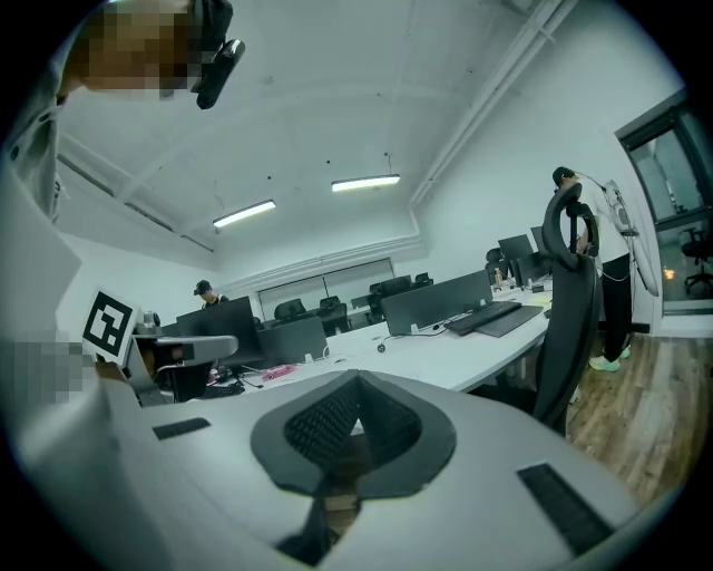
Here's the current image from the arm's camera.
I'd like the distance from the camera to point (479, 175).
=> about 1.98 metres
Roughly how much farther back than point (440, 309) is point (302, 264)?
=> about 2.54 metres
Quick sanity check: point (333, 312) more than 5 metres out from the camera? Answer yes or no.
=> no
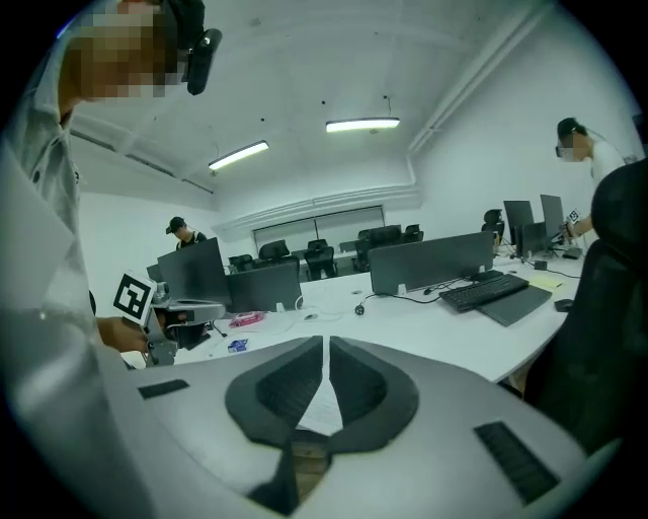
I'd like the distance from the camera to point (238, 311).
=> about 0.83 metres
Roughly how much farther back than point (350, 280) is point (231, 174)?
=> about 2.20 metres
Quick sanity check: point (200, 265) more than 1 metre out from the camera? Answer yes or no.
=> no
